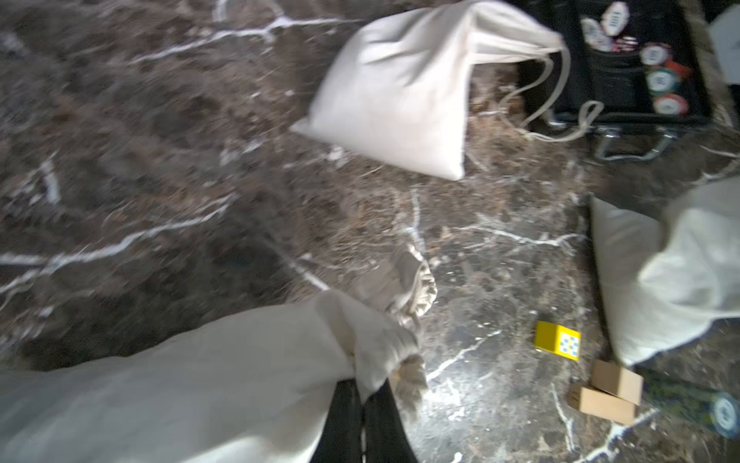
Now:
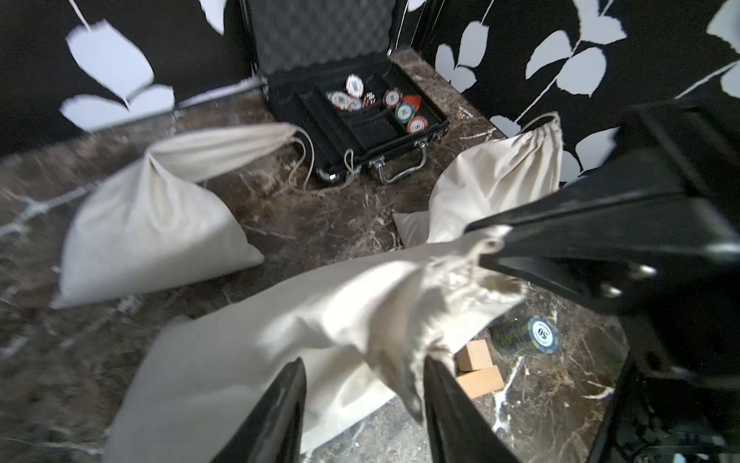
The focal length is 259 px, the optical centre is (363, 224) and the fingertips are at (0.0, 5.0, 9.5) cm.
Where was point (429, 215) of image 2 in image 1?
[669, 226]
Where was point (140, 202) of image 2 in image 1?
[441, 62]
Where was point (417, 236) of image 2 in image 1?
[631, 239]
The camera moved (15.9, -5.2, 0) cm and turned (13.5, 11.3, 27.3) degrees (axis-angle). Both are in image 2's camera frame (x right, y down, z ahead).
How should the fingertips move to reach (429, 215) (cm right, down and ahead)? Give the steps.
In image 1: (669, 226)
Lens distortion: small
Without the rotation = (669, 226) rotated by (-13.5, -11.3, -27.3) degrees = (551, 176)
Parallax in x = 551 - 429 = 122 px
Pixels from centre = 551 - 363 = 188 px
Depth = (focal length * move right - pixels from centre * move ahead) / parallax = (259 * 15.9 - 188 * 0) / 122 = (4118.1 - 0) / 122 = 4118.1 / 122 = 33.8 cm
Right of the camera = (x - centre x) * depth / focal length = (429 - 363) * 33.8 / 259 = 8.6 cm
Down from the camera = (y - centre y) * depth / focal length = (215 - 224) * 33.8 / 259 = -1.2 cm
From the fingertips = (right, down, depth) - fingertips = (8.6, -1.2, 33.8) - (0.0, 5.0, 9.5) = (8.6, -6.2, 24.3) cm
Between the fingers? no
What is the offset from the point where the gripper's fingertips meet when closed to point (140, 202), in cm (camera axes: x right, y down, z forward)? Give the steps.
In image 1: (441, 62)
Lens distortion: small
Without the rotation = (441, 62) rotated by (-13.5, -11.3, -27.3) degrees = (325, 133)
Parallax in x = 325 - 140 = 185 px
Pixels from centre = 325 - 363 = -38 px
Depth = (focal length * move right - pixels from centre * move ahead) / parallax = (259 * 15.9 - (-38) * 0) / 185 = (4118.1 - 0) / 185 = 4118.1 / 185 = 22.3 cm
Right of the camera = (x - centre x) * depth / focal length = (140 - 363) * 22.3 / 259 = -19.2 cm
Down from the camera = (y - centre y) * depth / focal length = (202 - 224) * 22.3 / 259 = -1.9 cm
From the fingertips = (right, down, depth) - fingertips = (-19.2, -1.9, 22.3) - (0.0, 5.0, 9.5) = (-19.2, -6.9, 12.8) cm
Between the fingers? no
